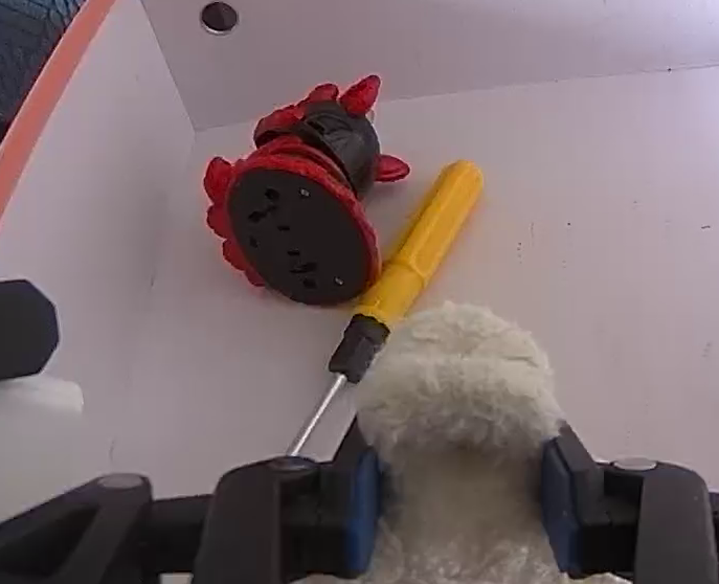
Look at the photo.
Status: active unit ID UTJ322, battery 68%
> Can you tell me whether the point at (616, 291) or the point at (156, 195) is closer to the camera?
the point at (616, 291)
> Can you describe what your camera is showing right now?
I'm looking into a white box or bin with a fluffy off-white object between my gripper's jaws. Beyond it are a screwdriver with a yellow handle and a red and black object with a flat, dark oval base. Part of another white and black item shows at the left edge.
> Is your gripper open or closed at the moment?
It's partly open, with its jaws on either side of a fluffy off-white object.
> Of the two, the fluffy toy located at (457, 392) and the screwdriver located at (413, 252), which is closest to the camera?
the fluffy toy
> Give me the depth of the point at (645, 117).
about 36 centimeters
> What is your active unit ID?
My active unit ID is UTJ322.
